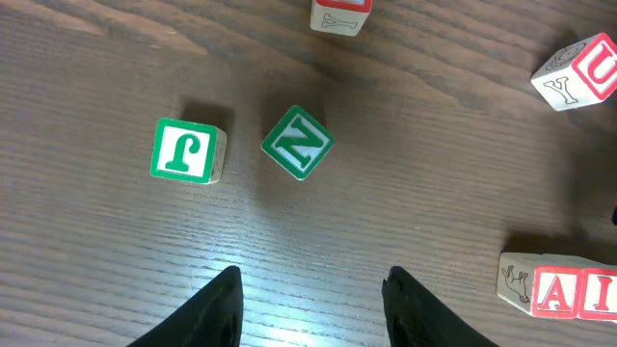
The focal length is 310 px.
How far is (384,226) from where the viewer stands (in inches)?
7.86

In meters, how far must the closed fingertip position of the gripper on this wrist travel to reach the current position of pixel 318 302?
0.112

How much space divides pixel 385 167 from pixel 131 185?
15.4 cm

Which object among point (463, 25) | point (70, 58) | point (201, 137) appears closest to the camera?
point (201, 137)

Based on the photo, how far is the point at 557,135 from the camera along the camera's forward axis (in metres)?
0.210

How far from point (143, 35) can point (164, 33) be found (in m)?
0.012

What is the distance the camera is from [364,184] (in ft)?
0.649

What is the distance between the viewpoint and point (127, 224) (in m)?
0.184

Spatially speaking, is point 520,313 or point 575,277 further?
point 520,313

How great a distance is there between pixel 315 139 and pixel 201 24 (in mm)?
101

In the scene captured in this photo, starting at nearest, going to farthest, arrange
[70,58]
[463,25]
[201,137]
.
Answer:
[201,137], [70,58], [463,25]

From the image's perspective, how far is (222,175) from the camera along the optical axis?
189mm

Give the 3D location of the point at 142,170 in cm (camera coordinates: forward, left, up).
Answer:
(18.4, 10.0, 0.2)

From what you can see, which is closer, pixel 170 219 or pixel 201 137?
pixel 201 137

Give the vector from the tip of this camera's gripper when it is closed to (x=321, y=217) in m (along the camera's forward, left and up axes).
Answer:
(0.100, -0.007, 0.007)

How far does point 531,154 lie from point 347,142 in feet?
0.414

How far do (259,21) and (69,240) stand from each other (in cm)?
17.1

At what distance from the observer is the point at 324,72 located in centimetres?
19.4

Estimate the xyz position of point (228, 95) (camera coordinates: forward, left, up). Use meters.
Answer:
(0.188, 0.049, 0.047)

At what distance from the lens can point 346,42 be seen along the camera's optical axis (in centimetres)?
19.5

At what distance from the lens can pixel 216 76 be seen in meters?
0.187

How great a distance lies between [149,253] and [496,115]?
236mm

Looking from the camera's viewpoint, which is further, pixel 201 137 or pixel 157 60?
pixel 157 60

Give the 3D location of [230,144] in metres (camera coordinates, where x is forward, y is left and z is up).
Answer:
(0.189, 0.048, 0.018)

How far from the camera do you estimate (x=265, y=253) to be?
0.632 ft

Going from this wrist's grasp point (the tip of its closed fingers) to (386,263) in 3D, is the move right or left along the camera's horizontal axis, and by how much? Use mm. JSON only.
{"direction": "right", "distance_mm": 49}

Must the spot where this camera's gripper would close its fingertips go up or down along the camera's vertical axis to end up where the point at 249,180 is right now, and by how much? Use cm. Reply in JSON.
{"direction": "up", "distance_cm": 3.0}
